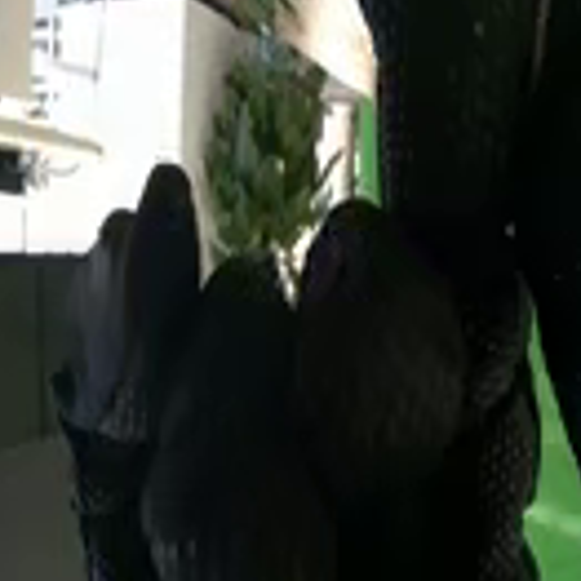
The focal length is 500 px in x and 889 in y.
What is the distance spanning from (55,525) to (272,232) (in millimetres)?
1929

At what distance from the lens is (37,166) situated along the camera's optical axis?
2.455 ft

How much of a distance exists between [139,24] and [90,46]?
319 millimetres

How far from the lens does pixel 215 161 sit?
2607 mm

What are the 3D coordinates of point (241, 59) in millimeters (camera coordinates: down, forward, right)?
(-693, 2695, -259)

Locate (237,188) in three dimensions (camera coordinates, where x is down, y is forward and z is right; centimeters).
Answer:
(-29.1, 256.5, -26.9)

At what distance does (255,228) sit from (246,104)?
354 mm

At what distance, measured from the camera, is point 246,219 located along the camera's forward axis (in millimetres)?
2569

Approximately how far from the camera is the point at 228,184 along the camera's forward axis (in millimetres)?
2588

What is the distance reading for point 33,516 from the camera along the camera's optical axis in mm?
718

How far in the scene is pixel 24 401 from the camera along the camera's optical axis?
709mm

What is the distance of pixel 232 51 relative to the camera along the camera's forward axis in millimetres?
2706

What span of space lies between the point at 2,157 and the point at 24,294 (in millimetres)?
111

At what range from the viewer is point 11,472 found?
2.293ft

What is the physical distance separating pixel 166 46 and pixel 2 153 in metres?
1.904

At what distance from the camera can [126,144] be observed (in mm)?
2613

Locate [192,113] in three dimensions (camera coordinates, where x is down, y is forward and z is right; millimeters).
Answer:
(-501, 2542, -489)
